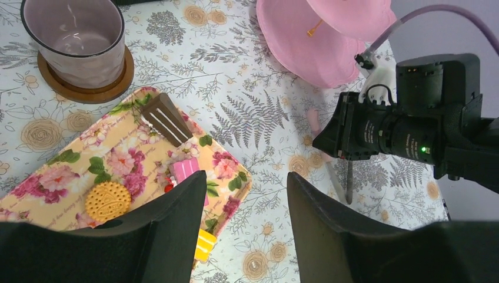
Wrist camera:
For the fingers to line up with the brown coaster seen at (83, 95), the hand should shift 21.1cm to the left.
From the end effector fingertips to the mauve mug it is 31.5cm.
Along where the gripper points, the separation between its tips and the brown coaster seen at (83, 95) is 17.1cm.
